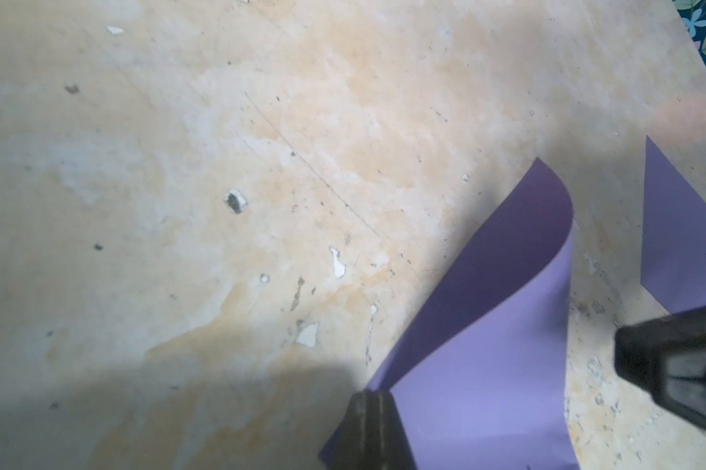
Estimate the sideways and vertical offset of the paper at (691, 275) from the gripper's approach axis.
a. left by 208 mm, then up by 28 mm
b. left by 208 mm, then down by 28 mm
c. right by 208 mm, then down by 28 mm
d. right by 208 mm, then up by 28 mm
c
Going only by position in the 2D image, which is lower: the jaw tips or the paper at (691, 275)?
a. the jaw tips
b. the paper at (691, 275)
a
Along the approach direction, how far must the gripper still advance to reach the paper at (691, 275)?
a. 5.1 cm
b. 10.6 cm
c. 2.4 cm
b
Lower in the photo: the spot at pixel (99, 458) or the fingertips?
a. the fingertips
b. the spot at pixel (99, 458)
b
